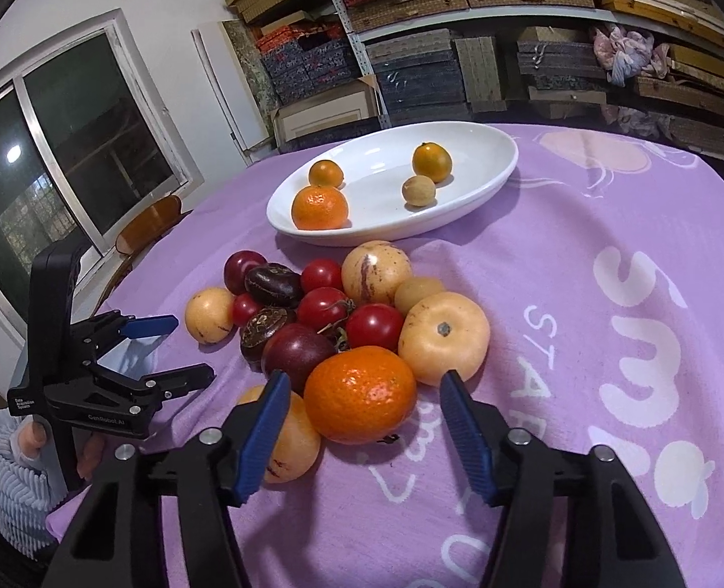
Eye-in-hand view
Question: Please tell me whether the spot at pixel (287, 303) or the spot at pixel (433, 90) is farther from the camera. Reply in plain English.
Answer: That's the spot at pixel (433, 90).

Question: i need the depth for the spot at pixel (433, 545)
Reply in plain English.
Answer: It's 9.0 centimetres away.

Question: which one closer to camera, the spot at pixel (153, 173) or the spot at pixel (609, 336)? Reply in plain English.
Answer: Should be the spot at pixel (609, 336).

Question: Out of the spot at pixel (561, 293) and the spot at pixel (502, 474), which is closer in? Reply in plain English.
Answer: Looks like the spot at pixel (502, 474).

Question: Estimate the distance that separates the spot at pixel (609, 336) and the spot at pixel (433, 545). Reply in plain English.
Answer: About 13.5 centimetres, straight-line.

